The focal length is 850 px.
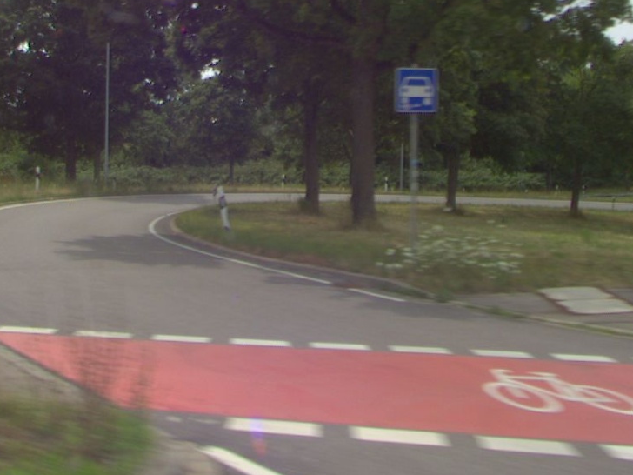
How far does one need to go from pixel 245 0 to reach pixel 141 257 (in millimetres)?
11175

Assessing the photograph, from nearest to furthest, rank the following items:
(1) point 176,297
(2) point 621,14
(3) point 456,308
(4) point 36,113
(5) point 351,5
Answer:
(1) point 176,297, (3) point 456,308, (2) point 621,14, (5) point 351,5, (4) point 36,113

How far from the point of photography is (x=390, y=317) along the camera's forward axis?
9.97 metres

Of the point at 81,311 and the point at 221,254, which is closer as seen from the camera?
the point at 81,311

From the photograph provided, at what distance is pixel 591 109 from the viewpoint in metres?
52.6

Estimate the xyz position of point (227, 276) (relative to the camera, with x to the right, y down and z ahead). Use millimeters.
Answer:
(-1343, 549, 12657)

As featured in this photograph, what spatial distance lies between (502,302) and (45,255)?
759 centimetres

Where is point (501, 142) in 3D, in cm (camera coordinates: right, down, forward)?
(980, -502, 4763)

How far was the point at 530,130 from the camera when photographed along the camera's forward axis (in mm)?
47393

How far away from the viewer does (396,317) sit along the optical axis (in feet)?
32.8

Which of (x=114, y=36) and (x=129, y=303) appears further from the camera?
(x=114, y=36)

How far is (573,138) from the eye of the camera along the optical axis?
5195 centimetres

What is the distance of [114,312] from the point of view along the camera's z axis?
29.1ft

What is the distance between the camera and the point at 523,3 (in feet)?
51.7

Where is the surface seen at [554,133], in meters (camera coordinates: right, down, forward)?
(13.74, -5.95, 52.04)

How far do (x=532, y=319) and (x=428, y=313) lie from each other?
1.16m

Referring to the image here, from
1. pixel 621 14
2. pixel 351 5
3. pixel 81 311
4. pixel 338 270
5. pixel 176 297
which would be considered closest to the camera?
pixel 81 311

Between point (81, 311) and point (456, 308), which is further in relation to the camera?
point (456, 308)

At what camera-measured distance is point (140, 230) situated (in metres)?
22.0

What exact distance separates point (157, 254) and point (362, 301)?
568 centimetres

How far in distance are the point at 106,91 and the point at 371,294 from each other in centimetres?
3574

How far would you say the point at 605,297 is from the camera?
11.5m

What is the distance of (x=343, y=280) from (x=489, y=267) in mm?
2076
